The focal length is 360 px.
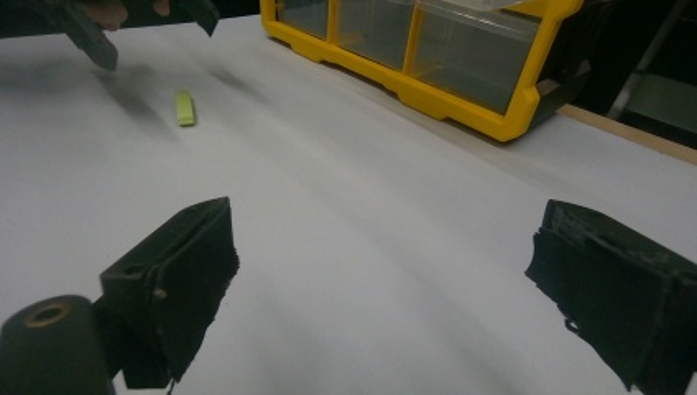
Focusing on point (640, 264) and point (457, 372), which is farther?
point (457, 372)

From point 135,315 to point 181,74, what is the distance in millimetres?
395

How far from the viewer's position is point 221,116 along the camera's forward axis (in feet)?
1.084

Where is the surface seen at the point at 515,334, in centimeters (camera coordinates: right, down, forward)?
(8.6, 7.0, 18.1)

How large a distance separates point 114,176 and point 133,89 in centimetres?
15.0

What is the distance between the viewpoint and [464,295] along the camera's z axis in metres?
0.197

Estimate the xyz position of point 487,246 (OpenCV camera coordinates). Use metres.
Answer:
(0.090, 0.031, 0.228)

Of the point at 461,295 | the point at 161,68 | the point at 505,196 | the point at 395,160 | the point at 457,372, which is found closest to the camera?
the point at 457,372

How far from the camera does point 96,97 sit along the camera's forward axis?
340mm

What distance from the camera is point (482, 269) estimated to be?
8.38 inches

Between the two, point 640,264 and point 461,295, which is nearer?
point 640,264

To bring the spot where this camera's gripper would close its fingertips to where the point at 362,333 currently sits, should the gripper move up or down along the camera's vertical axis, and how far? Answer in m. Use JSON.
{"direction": "down", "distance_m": 0.058}

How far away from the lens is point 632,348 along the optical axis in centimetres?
6.5

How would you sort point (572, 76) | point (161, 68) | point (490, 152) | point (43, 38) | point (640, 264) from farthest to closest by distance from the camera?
1. point (43, 38)
2. point (161, 68)
3. point (572, 76)
4. point (490, 152)
5. point (640, 264)

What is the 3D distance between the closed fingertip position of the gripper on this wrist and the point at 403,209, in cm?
13.9

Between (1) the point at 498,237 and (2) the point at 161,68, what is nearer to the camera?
(1) the point at 498,237

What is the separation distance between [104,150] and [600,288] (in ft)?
1.053

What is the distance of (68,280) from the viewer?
0.186 m

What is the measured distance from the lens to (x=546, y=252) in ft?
0.283

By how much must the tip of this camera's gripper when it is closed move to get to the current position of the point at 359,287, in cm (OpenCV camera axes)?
(-0.2, 4.1, 8.4)

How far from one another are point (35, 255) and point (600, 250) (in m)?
0.258

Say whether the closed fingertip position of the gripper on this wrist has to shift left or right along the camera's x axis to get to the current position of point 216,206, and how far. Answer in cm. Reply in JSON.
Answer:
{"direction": "left", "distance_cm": 4.1}

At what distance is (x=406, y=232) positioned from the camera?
0.232 meters

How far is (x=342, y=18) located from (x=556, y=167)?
0.280 meters

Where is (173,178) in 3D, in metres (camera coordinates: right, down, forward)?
(-0.125, -0.014, 0.256)

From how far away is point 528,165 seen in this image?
0.306 meters

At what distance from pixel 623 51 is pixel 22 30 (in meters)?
1.685
